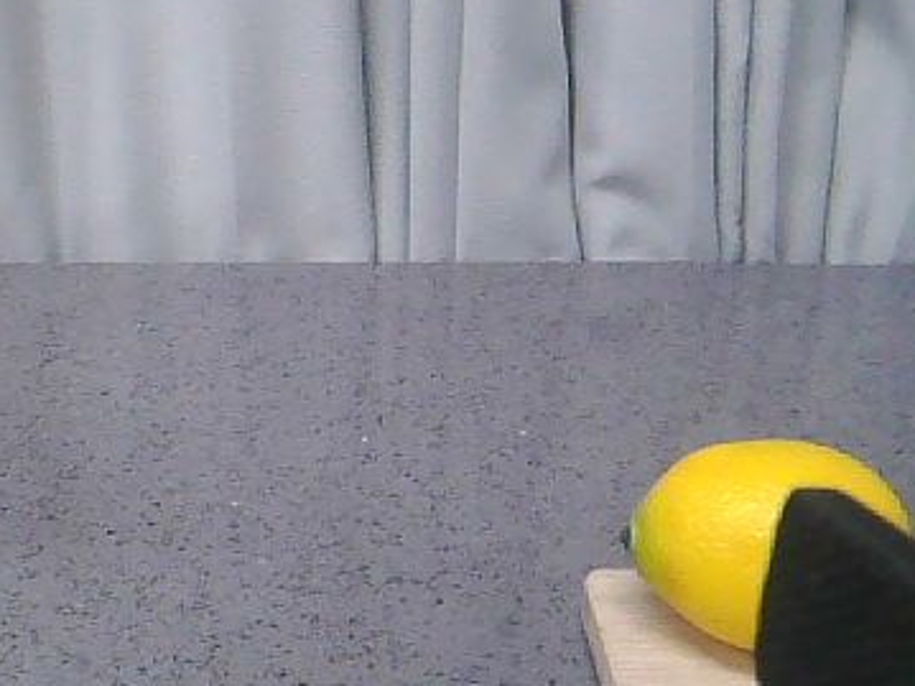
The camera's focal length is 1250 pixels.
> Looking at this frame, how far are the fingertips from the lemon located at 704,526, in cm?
Roughly 30.6cm.
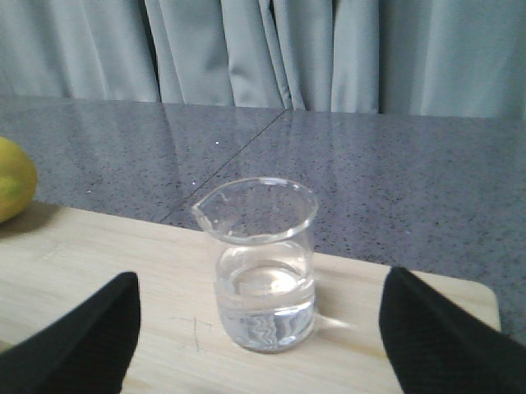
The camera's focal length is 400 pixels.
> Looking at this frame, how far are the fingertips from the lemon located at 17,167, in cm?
Roughly 22.1cm.
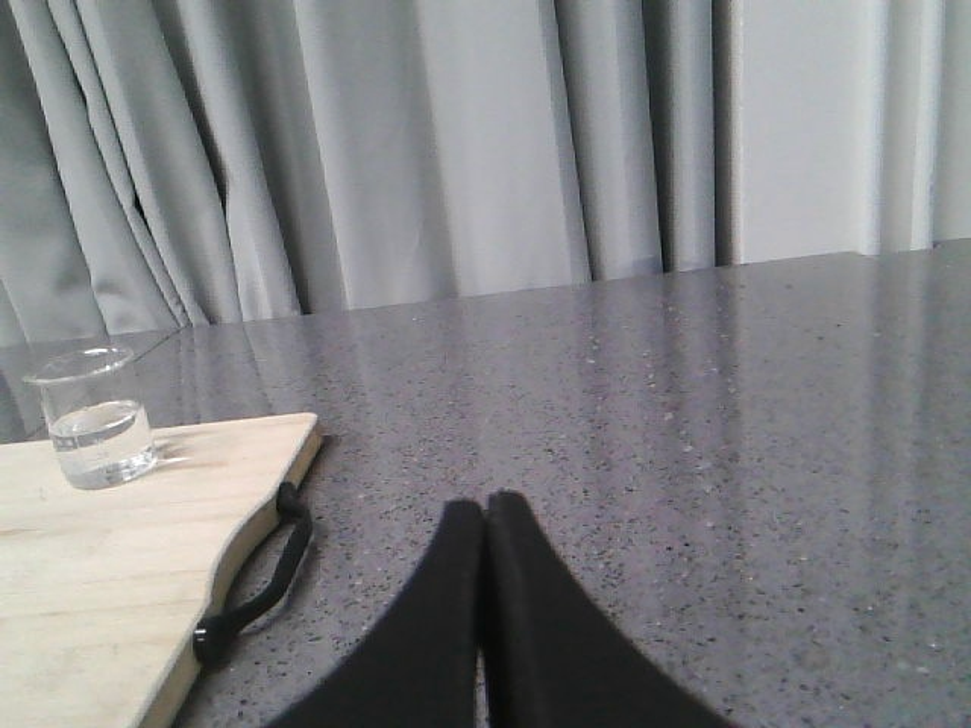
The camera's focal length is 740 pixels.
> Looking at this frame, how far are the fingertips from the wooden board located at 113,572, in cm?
Roughly 24.5cm.
